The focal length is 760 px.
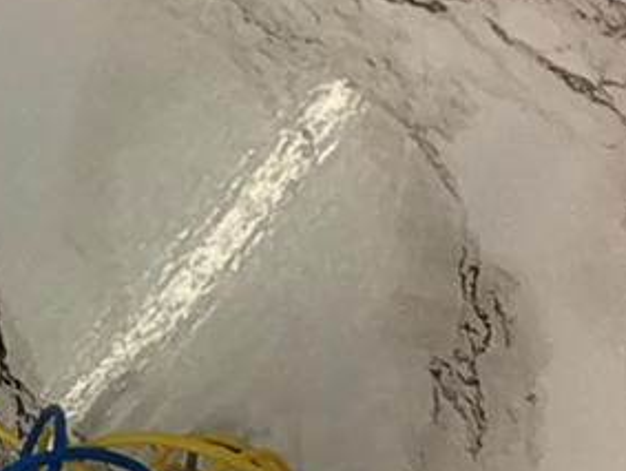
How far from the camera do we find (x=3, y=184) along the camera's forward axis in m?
0.15

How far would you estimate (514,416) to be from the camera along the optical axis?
0.516 feet

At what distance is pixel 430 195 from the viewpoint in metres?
0.16

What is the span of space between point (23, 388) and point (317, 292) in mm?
65

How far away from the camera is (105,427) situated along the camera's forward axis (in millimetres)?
151

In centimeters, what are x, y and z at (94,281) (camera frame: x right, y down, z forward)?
(-4.5, 1.0, 15.4)

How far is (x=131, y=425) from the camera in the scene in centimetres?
15.2

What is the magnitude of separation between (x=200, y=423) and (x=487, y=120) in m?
0.09

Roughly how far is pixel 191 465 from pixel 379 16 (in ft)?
0.34

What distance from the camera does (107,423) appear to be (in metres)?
0.15

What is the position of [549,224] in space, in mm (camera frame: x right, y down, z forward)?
(52, -3, 162)

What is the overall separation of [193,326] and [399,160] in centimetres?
5.5

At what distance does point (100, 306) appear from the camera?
154mm

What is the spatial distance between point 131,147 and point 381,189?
5.3cm

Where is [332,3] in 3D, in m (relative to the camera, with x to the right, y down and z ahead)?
(0.005, -0.051, 0.163)

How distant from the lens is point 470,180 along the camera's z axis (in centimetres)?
16.1

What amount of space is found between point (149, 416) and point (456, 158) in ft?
0.28

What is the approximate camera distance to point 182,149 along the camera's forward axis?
0.16 metres
